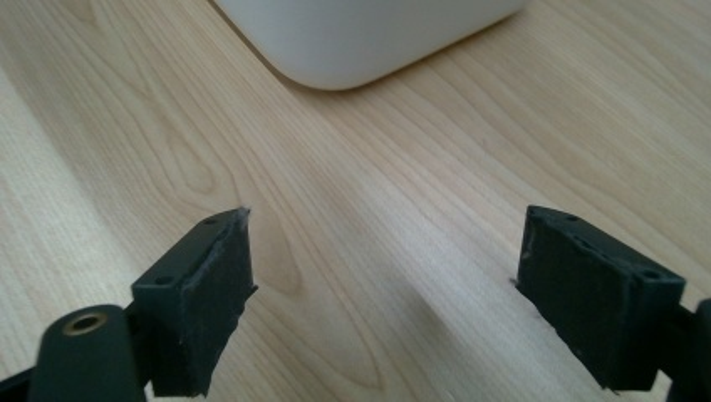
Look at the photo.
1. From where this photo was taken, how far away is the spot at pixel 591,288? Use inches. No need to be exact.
approx. 3 inches
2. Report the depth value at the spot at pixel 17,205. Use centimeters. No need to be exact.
approx. 12 centimeters
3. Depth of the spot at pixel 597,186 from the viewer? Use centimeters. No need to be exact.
approx. 16 centimeters
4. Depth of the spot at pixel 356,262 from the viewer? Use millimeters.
approx. 132 millimeters
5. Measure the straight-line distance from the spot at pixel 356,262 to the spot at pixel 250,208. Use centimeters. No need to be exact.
approx. 4 centimeters
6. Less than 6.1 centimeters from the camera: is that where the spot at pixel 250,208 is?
no
